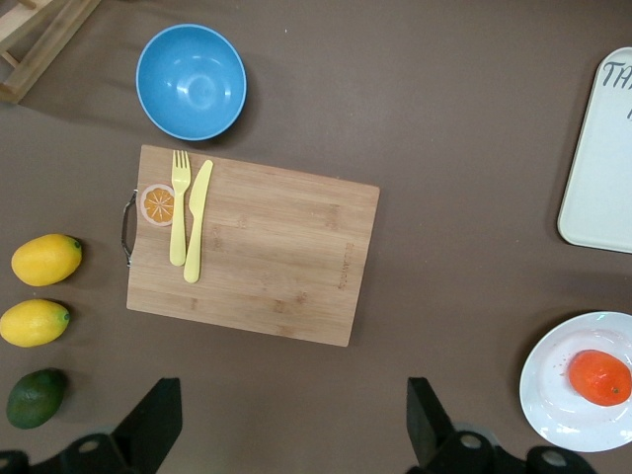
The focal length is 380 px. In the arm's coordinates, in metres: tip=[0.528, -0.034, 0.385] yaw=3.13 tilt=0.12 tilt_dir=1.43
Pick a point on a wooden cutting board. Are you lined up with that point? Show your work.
Wooden cutting board: pixel (286, 234)
Where the gripper would land: (315, 230)
Error right in the image ≈ -0.040 m
Error up in the image ≈ -0.005 m
Image right, in the arm's axes = (cos(yaw), sin(yaw)) = (cos(3.13), sin(3.13)) = (-1.000, 0.012)
Image up, in the arm's axes = (-sin(yaw), cos(yaw)) = (-0.012, -1.000)
Move = error right * image right + error up * image up = -0.040 * (-1.000, 0.012) + (-0.005) * (-0.012, -1.000) = (0.040, 0.005) m
Goal = tip + move = (0.528, -0.034) + (0.040, 0.005) = (0.568, -0.029) m
Distance to move = sqrt(0.040^2 + 0.005^2) = 0.040 m
Lined up (within 0.02 m)? 0.040 >= 0.02, so no
